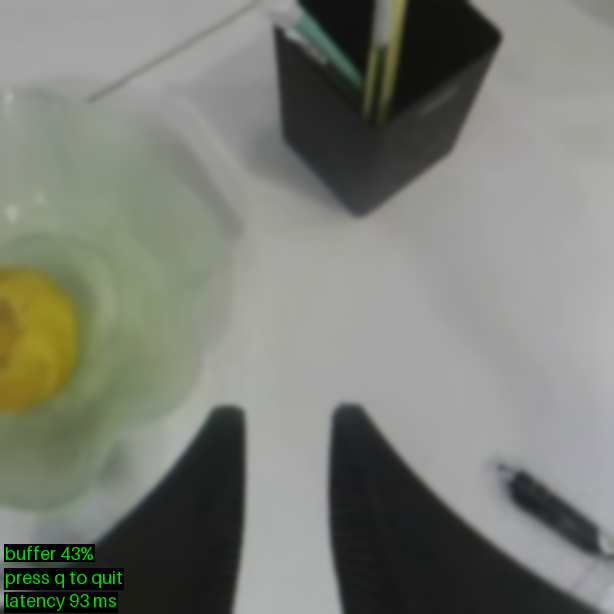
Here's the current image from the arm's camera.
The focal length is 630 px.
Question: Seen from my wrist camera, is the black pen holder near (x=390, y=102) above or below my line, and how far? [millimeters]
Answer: In end-effector coordinates, the vertical delta from the gripper's pointing axis to the black pen holder near (x=390, y=102) is 45 mm up.

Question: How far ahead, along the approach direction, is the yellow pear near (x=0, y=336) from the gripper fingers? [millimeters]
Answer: Measured along the approach axis, the fingertips are short of the yellow pear near (x=0, y=336) by 155 mm.

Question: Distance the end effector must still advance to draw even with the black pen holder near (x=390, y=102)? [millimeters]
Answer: The approach-axis offset between the TCP and the black pen holder near (x=390, y=102) is 240 mm.

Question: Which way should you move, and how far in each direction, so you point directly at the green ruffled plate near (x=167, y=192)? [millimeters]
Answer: Relative to where the gripper currently aims, the green ruffled plate near (x=167, y=192) lies 60 mm left and 1 mm up.

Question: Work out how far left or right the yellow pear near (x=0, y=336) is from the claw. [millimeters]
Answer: The left/right displacement of the yellow pear near (x=0, y=336) relative to the tool tip is 127 mm left.

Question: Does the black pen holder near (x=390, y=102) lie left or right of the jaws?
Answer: To reach the black pen holder near (x=390, y=102), the hand has to go right.

